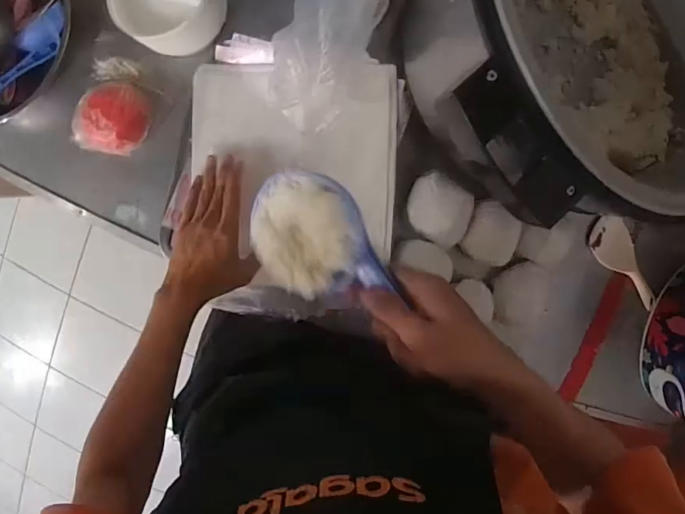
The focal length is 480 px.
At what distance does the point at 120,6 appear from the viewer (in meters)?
0.445

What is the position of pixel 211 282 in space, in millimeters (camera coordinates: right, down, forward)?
(-143, 30, 513)

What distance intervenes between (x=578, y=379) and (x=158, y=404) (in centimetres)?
59.9

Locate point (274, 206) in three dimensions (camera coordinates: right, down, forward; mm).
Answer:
(-53, -39, 366)

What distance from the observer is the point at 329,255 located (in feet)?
1.206

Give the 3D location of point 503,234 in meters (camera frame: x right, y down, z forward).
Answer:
(0.210, -0.023, 0.593)

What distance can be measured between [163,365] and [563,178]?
0.414m

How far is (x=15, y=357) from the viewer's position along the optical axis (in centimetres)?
142.3

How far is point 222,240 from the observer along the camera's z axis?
51.5 centimetres

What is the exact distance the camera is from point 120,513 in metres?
0.356

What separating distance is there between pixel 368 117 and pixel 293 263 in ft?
0.877

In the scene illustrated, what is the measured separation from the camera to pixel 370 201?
572 millimetres

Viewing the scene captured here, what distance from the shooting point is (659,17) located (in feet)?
1.426

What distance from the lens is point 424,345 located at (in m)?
0.351

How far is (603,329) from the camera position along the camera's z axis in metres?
0.662

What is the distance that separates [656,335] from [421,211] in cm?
43.4
